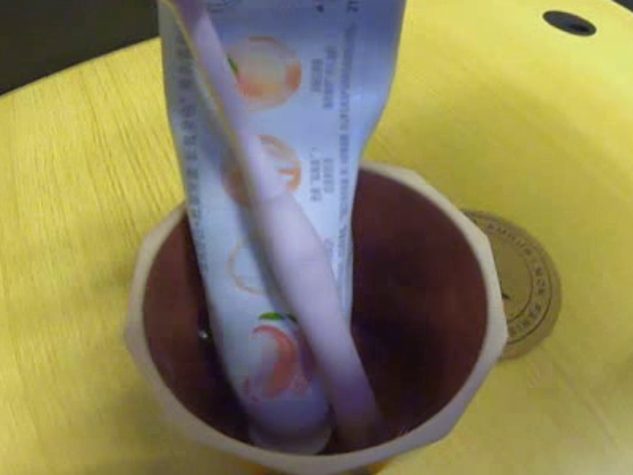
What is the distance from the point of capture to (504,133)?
0.969 feet

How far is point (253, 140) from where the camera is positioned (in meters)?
0.084

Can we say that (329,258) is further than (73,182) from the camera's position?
No

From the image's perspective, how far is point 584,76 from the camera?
0.345 meters

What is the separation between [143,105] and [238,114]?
0.263m

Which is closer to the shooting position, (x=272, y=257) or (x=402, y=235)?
(x=272, y=257)

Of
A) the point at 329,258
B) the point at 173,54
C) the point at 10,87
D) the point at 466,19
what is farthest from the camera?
the point at 466,19

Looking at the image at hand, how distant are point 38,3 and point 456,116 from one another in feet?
0.941

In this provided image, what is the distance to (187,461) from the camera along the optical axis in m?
0.175

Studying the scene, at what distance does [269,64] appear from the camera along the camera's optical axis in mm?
81

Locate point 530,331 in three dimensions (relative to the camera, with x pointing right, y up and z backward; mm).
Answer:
(97, -47, -211)

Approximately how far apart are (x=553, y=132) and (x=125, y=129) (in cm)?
27.3

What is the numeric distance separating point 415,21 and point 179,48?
14.12 inches

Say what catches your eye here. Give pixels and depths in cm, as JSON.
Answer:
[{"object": "coaster", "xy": [530, 285], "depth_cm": 22.6}, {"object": "white toothpaste tube", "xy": [309, 43], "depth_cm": 8.1}, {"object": "pink toothbrush", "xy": [261, 186], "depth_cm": 8.8}]

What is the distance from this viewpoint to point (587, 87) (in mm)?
335

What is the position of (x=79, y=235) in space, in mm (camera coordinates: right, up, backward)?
(-124, 3, -247)

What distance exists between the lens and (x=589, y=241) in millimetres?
244

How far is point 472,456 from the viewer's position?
17.6cm
